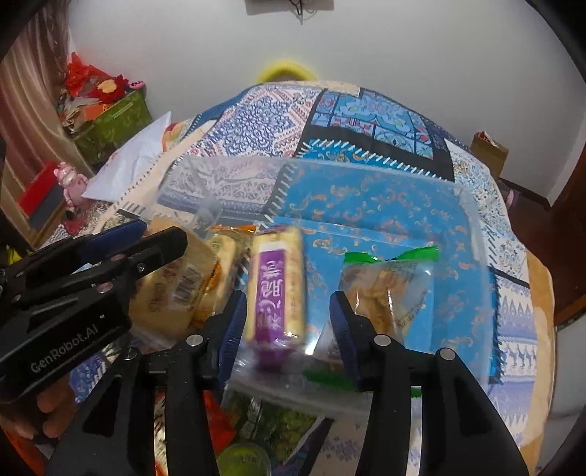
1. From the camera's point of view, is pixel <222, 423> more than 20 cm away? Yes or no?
No.
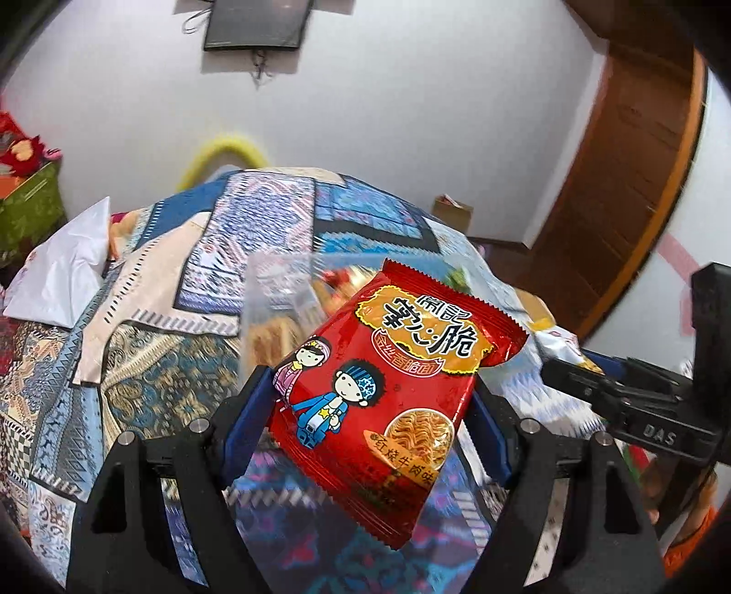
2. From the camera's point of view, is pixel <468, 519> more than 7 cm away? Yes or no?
Yes.
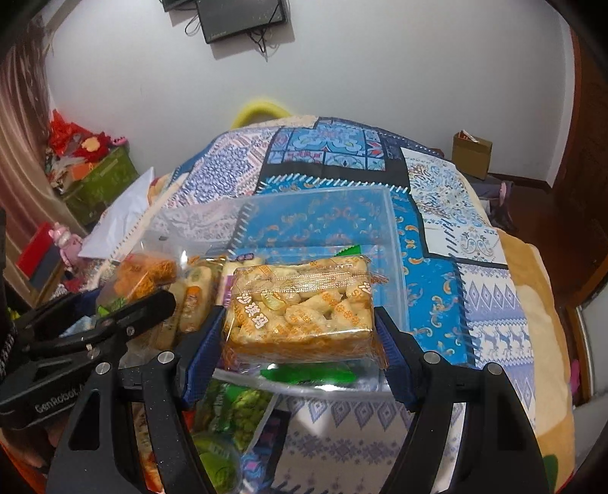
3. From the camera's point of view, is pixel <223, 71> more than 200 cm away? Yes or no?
No.
